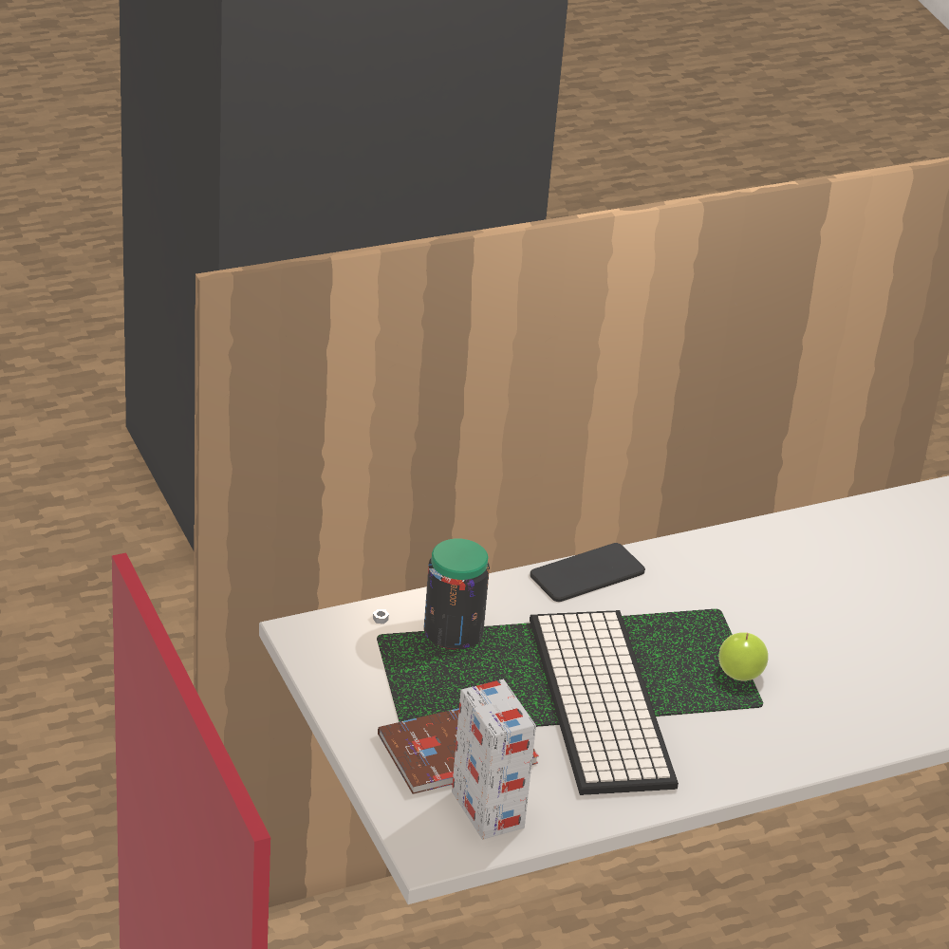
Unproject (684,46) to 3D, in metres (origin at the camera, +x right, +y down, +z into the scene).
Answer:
(0.605, -1.231, 6.905)

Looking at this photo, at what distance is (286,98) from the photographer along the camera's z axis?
413.9 cm

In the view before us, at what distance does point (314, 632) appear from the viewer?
10.904 feet

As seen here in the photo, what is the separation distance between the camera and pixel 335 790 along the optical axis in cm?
393.7

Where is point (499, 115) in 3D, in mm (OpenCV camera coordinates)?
(46, -650, 4341)

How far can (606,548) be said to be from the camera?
11.531ft

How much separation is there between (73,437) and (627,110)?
6.994ft

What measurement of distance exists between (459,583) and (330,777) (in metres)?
0.791

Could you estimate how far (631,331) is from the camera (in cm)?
363.4

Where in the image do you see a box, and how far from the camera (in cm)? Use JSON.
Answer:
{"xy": [493, 758], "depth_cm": 293.6}

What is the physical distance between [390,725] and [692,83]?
389.8 centimetres

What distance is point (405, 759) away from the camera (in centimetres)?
310.2

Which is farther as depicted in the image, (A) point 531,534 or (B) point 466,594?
(A) point 531,534

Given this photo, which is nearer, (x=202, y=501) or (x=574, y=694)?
(x=574, y=694)

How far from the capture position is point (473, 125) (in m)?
4.331

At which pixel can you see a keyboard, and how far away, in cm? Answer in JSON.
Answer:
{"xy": [602, 703], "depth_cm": 321.8}

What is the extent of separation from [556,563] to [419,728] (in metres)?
0.429

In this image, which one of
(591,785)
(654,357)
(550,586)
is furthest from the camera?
(654,357)

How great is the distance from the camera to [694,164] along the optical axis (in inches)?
248.74
